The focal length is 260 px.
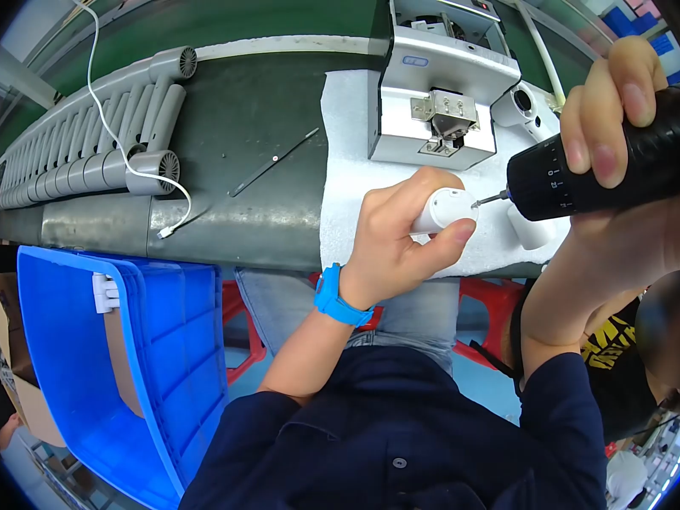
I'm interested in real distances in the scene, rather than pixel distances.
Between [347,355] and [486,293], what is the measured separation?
78.5cm

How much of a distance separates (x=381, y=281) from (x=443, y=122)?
156 mm

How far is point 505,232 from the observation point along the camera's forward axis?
297mm

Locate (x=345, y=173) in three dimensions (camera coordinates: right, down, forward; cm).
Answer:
(0.6, -9.2, 28.5)

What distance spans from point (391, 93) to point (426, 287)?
0.368 m

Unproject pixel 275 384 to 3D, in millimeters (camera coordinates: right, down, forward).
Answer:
(-79, 158, 285)

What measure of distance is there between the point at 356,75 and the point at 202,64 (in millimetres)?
243

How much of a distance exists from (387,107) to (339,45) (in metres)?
0.185

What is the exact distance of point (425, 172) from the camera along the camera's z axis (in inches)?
5.39

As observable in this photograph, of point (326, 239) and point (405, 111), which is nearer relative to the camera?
point (405, 111)

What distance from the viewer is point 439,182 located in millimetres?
136

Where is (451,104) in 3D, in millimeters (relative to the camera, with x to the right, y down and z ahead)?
(99, -134, 191)

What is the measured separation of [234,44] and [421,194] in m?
0.387

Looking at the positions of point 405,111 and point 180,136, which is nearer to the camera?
point 405,111

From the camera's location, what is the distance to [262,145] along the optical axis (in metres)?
0.288

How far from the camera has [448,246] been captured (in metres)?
0.136

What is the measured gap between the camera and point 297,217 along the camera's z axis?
29.5 cm

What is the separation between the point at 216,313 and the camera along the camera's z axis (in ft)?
1.835

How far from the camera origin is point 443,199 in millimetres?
136

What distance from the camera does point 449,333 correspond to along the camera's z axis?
1.579ft
